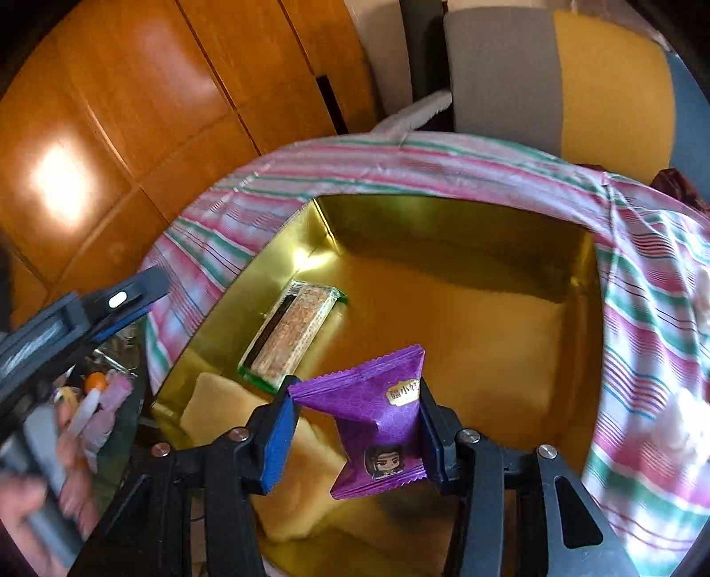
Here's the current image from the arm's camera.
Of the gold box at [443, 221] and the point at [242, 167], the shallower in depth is the gold box at [443, 221].
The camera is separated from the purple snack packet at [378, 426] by 92 millimetres.
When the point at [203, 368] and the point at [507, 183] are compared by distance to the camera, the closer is the point at [203, 368].
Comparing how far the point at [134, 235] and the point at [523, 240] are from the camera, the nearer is the point at [523, 240].
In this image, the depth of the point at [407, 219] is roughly 244 millimetres.
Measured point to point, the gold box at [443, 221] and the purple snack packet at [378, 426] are 193 millimetres apart.
